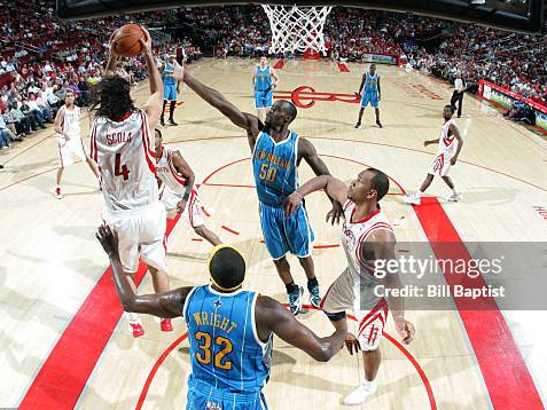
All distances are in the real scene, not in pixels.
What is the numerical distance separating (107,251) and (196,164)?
6.85 meters

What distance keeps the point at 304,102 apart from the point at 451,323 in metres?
10.8

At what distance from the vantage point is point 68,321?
4.98m

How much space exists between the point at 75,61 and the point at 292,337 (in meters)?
18.9

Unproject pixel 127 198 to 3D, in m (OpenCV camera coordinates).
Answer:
(-1.08, -0.05, 3.75)

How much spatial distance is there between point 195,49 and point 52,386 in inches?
877

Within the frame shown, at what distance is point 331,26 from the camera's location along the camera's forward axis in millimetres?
26327

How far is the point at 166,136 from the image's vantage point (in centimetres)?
1101

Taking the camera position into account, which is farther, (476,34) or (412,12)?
(476,34)

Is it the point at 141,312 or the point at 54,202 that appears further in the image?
the point at 54,202

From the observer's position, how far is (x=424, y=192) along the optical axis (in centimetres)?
818

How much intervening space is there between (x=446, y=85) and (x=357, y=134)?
9551 mm

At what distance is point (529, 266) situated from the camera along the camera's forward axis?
19.7 ft

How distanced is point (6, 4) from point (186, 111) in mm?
17833

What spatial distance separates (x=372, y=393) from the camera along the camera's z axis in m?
3.99

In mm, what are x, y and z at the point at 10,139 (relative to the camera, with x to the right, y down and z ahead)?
(-5495, -1386, 10670)

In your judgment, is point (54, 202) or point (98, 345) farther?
point (54, 202)

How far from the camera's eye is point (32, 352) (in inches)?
179

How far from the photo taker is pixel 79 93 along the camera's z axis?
14290 mm

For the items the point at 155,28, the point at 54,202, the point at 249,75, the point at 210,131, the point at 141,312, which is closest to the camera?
the point at 141,312

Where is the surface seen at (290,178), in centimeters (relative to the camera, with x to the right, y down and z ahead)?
(16, -24, 445)

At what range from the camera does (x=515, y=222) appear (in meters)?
7.16

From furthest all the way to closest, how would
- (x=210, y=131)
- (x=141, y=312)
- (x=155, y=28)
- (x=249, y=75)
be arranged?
1. (x=155, y=28)
2. (x=249, y=75)
3. (x=210, y=131)
4. (x=141, y=312)
